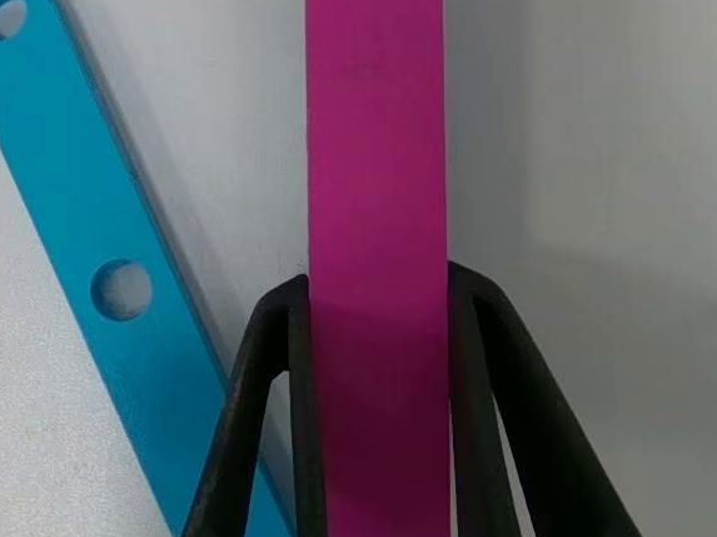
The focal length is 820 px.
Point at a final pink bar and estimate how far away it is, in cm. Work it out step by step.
Location: (376, 188)
Edges: (307, 282), (448, 279)
Span in the image = sqrt((448 - 307)^2 + (282 - 279)^2) = 141 px
Physical span ≈ 2.0 cm
Distance from the camera = focal length * physical span / span in the image = 820 * 2.0 / 141 = 11.6 cm
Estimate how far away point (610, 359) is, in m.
0.130
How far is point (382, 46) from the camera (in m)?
0.112
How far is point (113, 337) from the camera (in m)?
0.131
